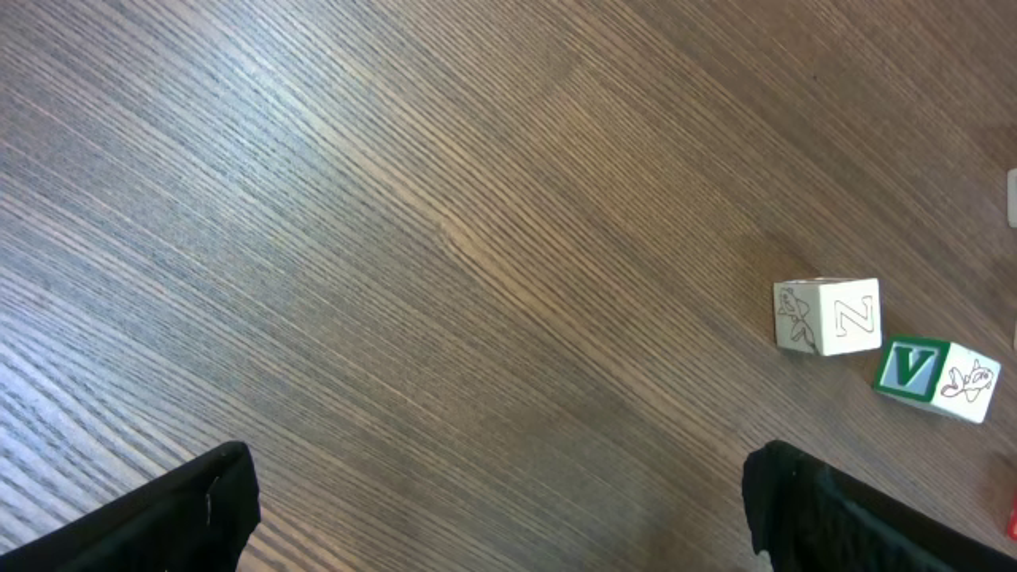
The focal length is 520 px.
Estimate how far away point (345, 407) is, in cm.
20.4
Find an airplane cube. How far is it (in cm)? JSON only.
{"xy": [823, 307], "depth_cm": 21.1}
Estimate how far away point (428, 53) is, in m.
0.21
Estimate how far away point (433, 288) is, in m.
0.21
